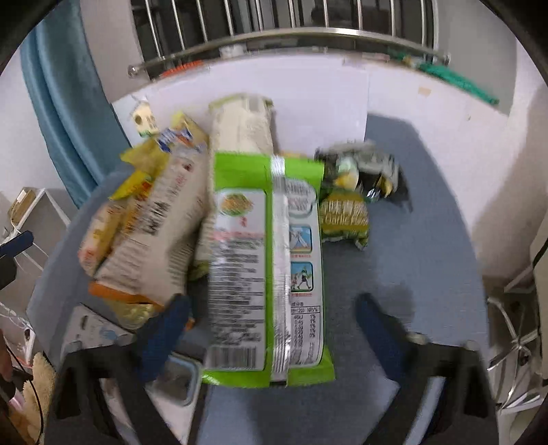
**The green packet at [271, 267] vs the dark crumpled packet at [363, 168]: is the first one nearer the camera? (yes/no)**
Yes.

**The dark crumpled packet at [363, 168] and the garlic-flavour packet at [344, 219]: distance? Spell it out.**
Forty-eight millimetres.

**In the actual world, the surface at [257, 319] is how far from the surface at [312, 309]? Spell it out.**
Thirty-one millimetres.

